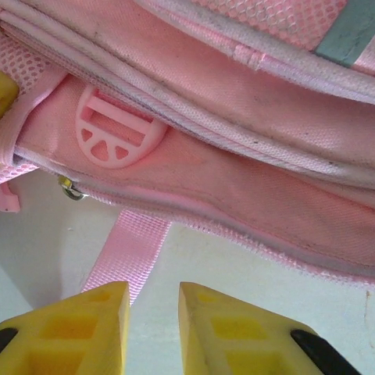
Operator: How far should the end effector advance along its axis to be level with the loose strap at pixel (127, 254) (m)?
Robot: 0.047 m
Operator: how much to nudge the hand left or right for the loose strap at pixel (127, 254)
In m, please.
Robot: left: 0.012 m
